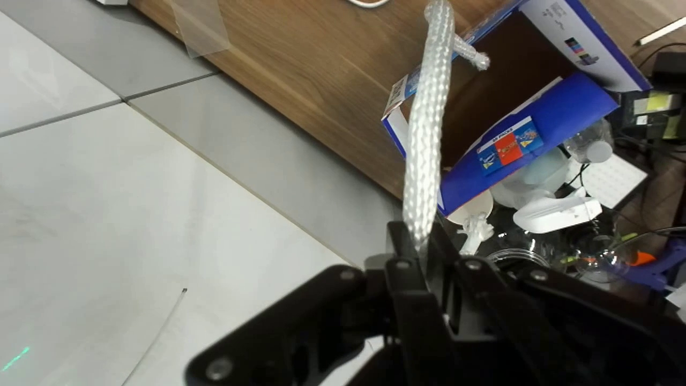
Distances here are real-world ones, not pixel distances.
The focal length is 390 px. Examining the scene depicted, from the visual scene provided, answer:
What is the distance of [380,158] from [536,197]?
32.8 centimetres

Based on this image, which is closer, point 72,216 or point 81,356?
point 81,356

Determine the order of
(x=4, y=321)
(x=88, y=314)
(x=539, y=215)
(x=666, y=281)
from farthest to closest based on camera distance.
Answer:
1. (x=666, y=281)
2. (x=539, y=215)
3. (x=88, y=314)
4. (x=4, y=321)

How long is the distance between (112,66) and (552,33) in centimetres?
62.0

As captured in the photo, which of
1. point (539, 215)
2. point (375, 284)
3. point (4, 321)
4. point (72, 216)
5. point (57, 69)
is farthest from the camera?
point (57, 69)

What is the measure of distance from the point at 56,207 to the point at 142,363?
18.1cm

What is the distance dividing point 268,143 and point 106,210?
1.123 ft

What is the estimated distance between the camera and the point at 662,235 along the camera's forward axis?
2.253ft

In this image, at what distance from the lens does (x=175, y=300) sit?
0.391 m

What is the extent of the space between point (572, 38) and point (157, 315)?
0.521 m

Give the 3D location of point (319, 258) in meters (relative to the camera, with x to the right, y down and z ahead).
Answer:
(-0.037, 0.092, 0.575)

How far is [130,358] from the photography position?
12.98 inches

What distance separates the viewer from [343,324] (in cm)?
11.9

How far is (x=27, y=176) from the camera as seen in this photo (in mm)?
394

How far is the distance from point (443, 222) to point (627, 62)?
39.1cm

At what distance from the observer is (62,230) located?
1.228ft

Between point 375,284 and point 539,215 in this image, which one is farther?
point 539,215

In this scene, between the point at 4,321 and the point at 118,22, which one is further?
the point at 118,22

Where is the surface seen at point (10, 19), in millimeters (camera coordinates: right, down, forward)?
(-466, -247, 550)

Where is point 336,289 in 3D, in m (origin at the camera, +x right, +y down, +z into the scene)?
(-0.002, 0.027, 0.112)

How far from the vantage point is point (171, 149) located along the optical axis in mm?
549

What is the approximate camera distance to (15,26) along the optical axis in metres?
0.545

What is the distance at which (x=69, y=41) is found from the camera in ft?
1.935
